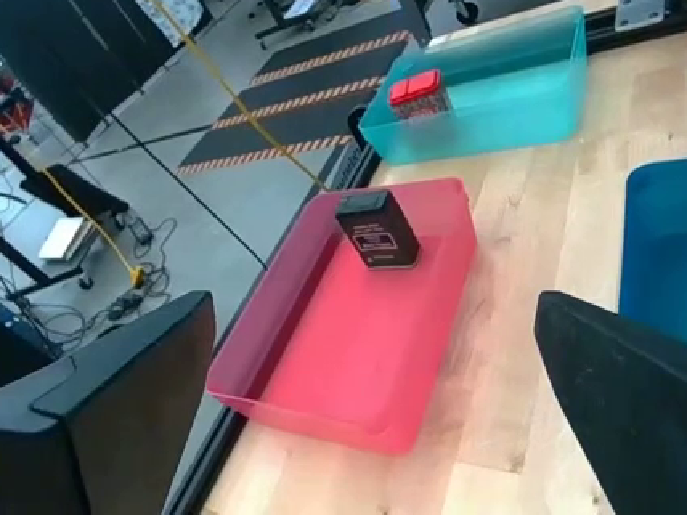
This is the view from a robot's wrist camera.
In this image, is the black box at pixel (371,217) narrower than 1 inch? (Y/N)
N
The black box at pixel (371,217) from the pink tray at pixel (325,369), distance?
about 5.9 inches
